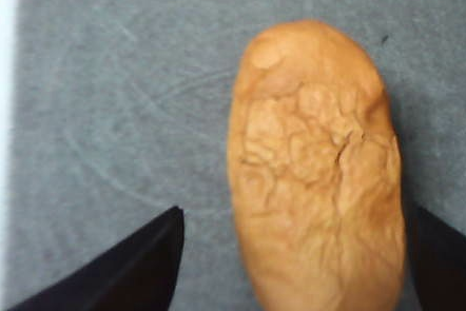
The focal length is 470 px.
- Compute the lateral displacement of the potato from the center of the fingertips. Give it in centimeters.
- right 0.5 centimetres
